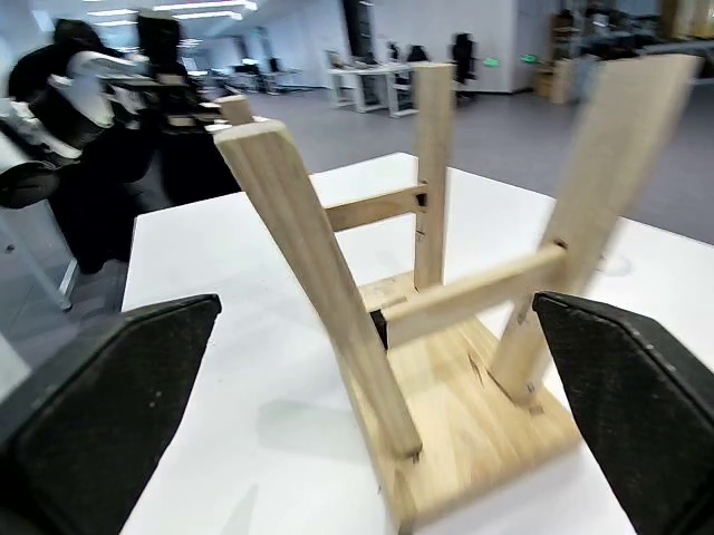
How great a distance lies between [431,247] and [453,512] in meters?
0.204

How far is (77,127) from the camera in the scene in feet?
1.186

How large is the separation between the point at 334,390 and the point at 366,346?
157 mm

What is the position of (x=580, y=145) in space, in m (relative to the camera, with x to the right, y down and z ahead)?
(0.101, -0.067, 0.165)

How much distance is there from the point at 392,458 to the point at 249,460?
114mm

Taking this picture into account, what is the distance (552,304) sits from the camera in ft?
0.298

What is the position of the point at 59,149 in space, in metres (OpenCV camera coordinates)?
(-0.336, -0.144, 0.362)

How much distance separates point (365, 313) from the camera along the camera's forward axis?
15.3cm

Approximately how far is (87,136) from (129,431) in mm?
447

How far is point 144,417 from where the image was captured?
6.8 centimetres

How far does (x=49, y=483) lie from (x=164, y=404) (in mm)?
27

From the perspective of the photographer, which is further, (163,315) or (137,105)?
(137,105)

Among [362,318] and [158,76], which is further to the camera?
[158,76]

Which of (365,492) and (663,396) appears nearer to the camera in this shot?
(663,396)

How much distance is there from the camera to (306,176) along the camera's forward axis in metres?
0.117

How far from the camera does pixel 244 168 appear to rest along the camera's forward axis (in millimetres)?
110

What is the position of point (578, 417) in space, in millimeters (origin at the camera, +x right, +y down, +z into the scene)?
(50, 32, 82)

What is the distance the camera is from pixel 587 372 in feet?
0.252

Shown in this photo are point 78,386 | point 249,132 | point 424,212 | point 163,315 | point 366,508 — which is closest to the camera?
point 78,386

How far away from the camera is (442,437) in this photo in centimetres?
22.9

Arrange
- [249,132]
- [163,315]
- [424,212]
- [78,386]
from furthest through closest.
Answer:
[424,212] > [249,132] > [163,315] > [78,386]

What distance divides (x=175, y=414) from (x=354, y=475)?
0.638ft

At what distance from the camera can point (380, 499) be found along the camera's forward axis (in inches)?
8.80
